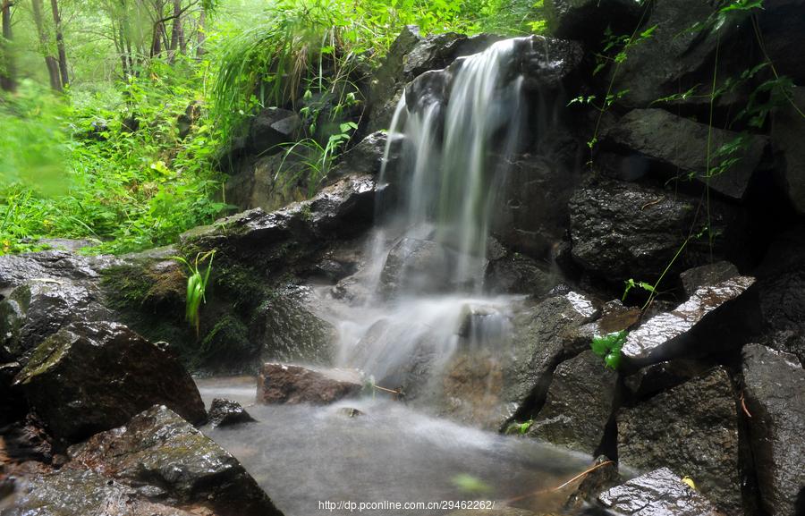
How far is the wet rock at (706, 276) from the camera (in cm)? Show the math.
Endpoints: (682, 288), (736, 266)
True span ~ 36.2 cm
Span in the image = sqrt((736 - 682)**2 + (288 - 266)**2) = 58 px
Focal length ~ 550 px
Distance from the camera = focal length * true span / span in the image = 550 * 36.2 / 58 = 343.3 cm
